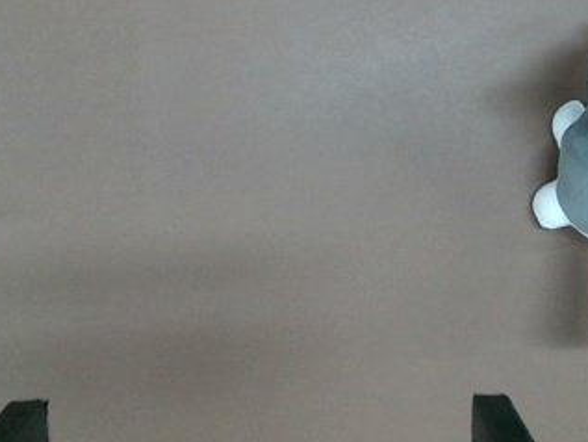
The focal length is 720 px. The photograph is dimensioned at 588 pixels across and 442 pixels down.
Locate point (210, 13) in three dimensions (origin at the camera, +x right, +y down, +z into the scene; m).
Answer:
(-0.072, -0.180, 0.610)

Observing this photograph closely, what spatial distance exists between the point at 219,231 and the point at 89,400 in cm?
18.7

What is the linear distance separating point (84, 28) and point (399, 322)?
0.376 meters

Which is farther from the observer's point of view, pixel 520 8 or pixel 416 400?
pixel 416 400

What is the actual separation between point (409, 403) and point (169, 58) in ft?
1.210

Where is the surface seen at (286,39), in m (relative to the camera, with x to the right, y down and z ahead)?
(-0.006, -0.158, 0.614)

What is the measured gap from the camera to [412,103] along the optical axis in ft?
2.036

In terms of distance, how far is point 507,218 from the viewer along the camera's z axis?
63.2 centimetres

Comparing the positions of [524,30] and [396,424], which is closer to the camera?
[524,30]

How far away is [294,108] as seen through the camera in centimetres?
62.1

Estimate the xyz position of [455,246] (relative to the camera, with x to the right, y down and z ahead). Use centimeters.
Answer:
(14.2, 2.1, 63.5)

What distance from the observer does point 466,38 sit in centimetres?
61.4

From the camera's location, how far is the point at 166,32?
2.007 ft

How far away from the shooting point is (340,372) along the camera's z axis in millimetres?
648

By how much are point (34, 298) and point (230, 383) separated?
187mm

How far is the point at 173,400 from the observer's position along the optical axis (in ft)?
2.129

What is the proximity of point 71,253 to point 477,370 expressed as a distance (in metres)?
0.371

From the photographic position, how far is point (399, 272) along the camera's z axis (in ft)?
2.092

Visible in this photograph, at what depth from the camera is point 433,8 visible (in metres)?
0.611

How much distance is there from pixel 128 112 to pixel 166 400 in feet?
0.832
